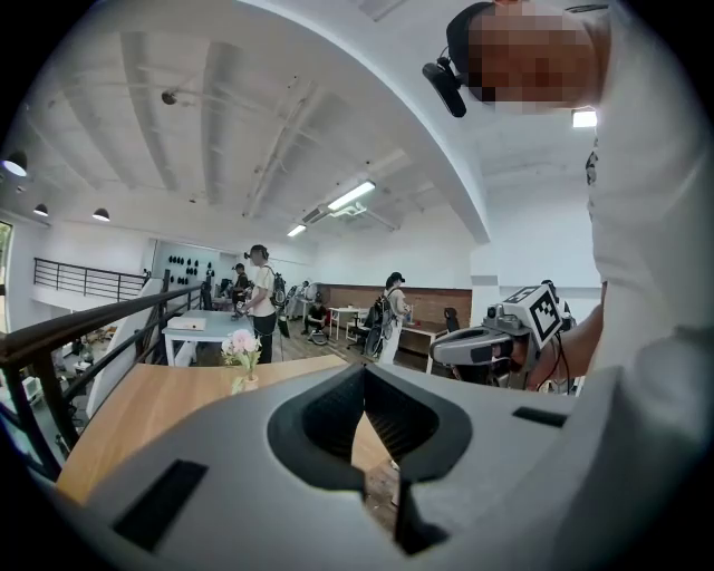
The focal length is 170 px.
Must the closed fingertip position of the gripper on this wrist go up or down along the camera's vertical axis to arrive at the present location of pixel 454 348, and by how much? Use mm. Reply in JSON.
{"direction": "down", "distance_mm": 28}

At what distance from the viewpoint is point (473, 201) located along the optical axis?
1.336m

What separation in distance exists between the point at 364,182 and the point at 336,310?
113.75 inches

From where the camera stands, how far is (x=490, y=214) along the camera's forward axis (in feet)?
7.441

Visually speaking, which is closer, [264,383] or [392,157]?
[264,383]

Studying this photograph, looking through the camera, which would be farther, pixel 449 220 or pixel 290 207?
pixel 290 207

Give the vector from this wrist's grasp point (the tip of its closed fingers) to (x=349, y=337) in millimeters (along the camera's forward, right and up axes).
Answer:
(4020, -242, -1364)

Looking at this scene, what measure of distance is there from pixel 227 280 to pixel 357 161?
6.067 meters

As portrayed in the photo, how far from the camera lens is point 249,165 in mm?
2706

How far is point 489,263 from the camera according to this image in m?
2.138

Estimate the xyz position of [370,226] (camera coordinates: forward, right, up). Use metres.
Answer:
(4.377, 0.320, 1.471)

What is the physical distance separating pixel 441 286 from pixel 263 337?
3.004 metres

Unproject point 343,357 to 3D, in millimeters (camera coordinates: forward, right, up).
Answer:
(2913, -292, -1392)

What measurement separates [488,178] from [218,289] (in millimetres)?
8242

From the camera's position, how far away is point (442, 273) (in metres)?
2.989

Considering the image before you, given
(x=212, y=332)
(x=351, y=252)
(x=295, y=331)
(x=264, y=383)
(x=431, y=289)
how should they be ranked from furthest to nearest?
(x=351, y=252)
(x=295, y=331)
(x=431, y=289)
(x=212, y=332)
(x=264, y=383)

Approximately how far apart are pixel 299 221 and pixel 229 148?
3.066 meters

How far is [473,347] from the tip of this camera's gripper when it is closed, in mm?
142

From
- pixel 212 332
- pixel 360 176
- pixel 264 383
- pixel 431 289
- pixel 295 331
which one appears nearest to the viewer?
pixel 264 383

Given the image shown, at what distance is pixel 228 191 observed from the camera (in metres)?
3.587

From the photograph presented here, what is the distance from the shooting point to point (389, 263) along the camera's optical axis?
3877 millimetres

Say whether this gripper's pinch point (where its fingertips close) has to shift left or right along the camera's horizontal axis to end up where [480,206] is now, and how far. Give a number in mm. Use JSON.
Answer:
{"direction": "right", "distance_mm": 1429}

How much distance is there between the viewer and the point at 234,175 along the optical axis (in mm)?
2993

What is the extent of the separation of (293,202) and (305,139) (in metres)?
2.160

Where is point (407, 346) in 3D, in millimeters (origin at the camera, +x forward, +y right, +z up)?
(3363, 1034, -1377)

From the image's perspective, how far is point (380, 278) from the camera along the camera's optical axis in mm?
4031

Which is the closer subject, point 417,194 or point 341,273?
point 417,194
